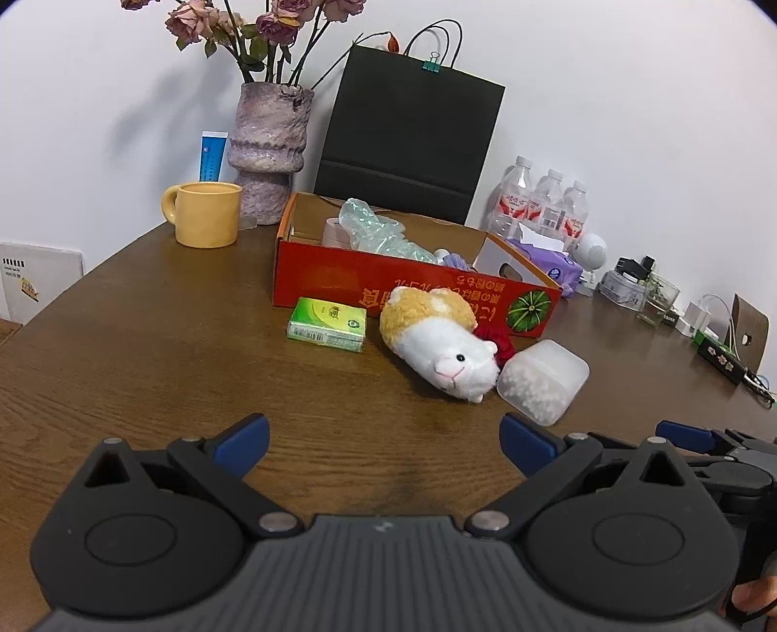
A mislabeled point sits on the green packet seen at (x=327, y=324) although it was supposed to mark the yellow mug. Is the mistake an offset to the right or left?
right
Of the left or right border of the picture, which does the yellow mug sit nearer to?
left
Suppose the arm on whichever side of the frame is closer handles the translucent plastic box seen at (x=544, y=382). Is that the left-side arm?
no
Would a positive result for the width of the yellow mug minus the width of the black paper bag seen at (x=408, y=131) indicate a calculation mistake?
yes
